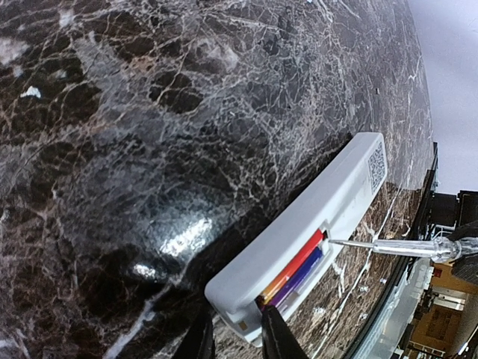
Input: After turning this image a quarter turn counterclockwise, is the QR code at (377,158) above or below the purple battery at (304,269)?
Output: above
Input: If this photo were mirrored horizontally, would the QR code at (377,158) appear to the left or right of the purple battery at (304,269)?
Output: left
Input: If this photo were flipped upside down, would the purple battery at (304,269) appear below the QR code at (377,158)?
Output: no
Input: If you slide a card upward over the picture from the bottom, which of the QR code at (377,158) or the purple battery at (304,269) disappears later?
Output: the QR code
